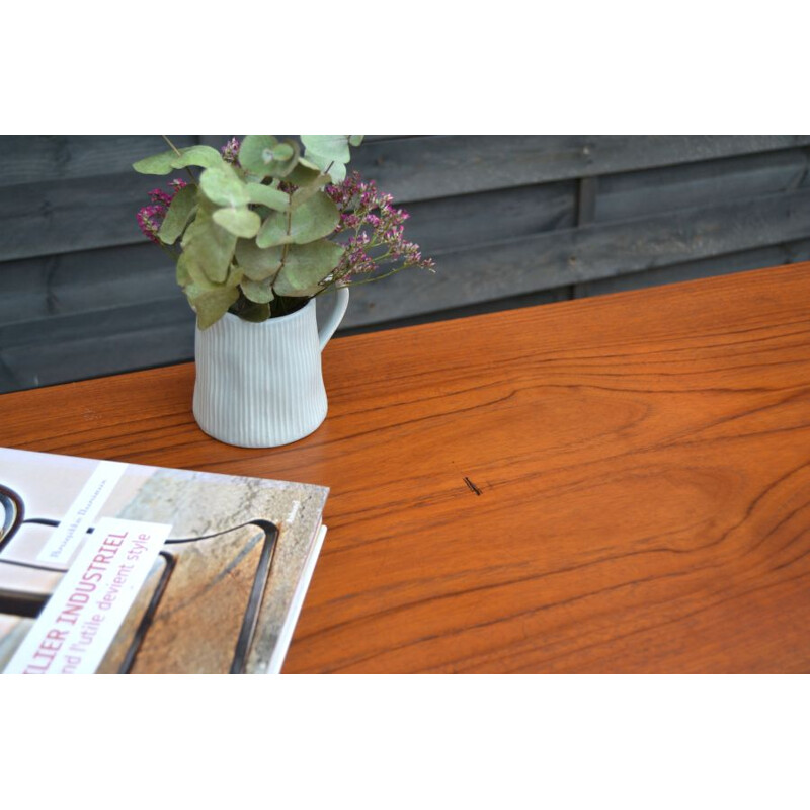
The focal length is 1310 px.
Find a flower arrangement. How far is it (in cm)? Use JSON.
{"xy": [272, 224], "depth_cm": 88.1}
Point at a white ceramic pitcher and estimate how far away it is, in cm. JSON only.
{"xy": [264, 375], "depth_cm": 93.9}
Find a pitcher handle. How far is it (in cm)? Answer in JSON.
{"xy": [334, 316], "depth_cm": 99.7}
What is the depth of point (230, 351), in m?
0.933
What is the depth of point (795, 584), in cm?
85.5
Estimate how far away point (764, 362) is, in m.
1.092
